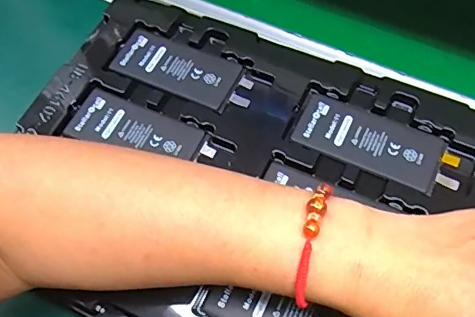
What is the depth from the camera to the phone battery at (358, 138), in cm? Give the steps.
Opposite edges: (301, 113), (439, 169)
Actual size across the view ≈ 10.1 cm
Apparent size = √((439 − 301)² + (169 − 113)²) = 149 px
Focal length ≈ 470 px
Distance = focal length × actual size ÷ apparent size = 470 × 10.1 ÷ 149 = 31.9 cm
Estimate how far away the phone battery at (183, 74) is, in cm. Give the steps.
Opposite edges: (121, 47), (232, 89)
Actual size across the view ≈ 8.9 cm
Apparent size = √((232 − 121)² + (89 − 47)²) = 119 px
Distance = focal length × actual size ÷ apparent size = 470 × 8.9 ÷ 119 = 35.2 cm
